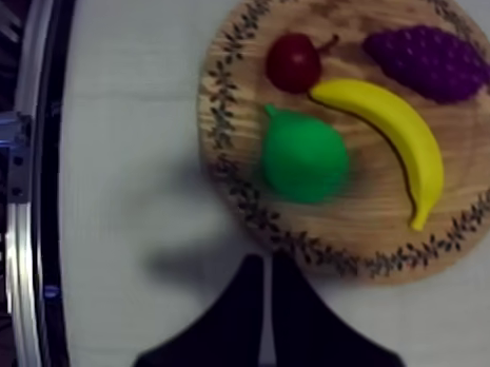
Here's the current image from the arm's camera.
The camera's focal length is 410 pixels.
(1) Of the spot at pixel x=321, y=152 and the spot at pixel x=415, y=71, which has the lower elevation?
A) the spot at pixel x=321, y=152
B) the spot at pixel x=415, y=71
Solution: B
